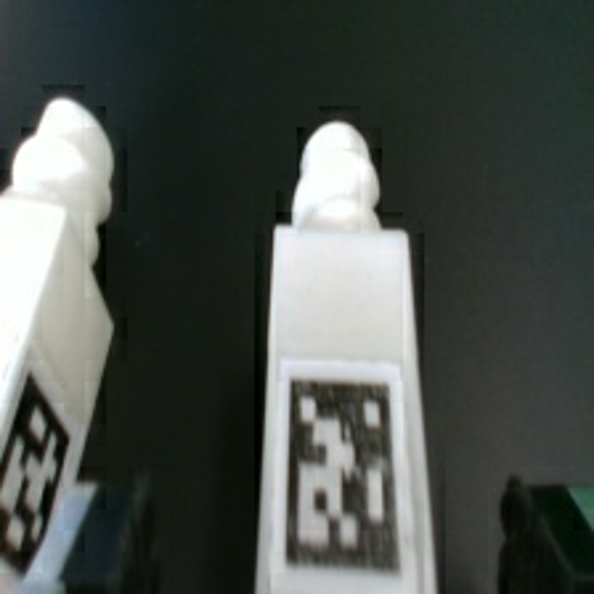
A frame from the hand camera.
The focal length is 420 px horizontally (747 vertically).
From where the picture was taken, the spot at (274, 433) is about eight centimetres away.
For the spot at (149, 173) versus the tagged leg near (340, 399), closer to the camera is the tagged leg near (340, 399).
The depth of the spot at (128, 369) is twelve centimetres.
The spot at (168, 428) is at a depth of eleven centimetres.
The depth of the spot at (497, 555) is ten centimetres.
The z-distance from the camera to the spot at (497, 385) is twelve centimetres.
